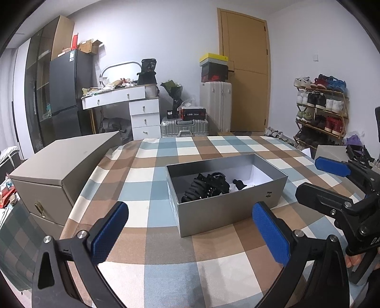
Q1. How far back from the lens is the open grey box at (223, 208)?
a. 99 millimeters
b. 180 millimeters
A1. b. 180 millimeters

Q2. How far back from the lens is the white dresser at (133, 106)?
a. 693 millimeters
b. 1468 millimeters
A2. b. 1468 millimeters

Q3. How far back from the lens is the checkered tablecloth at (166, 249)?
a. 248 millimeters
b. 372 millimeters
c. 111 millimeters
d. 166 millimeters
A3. d. 166 millimeters

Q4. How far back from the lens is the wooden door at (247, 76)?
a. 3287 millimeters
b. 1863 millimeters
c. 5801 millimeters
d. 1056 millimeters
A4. b. 1863 millimeters

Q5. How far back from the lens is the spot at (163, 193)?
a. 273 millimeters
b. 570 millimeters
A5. a. 273 millimeters

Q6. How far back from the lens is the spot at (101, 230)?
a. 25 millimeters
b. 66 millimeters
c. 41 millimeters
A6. b. 66 millimeters

